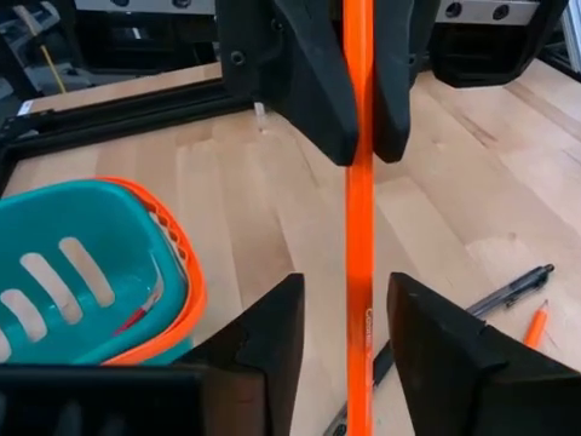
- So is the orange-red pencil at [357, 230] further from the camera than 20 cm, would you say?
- No.
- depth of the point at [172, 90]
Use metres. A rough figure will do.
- 0.56 m or so.
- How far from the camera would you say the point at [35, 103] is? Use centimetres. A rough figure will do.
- Maybe 60 cm.
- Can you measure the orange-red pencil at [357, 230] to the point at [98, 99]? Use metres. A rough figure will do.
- About 0.58 m, straight-line.
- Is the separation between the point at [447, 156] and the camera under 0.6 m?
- Yes.
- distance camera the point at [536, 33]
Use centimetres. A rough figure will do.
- About 16 cm.
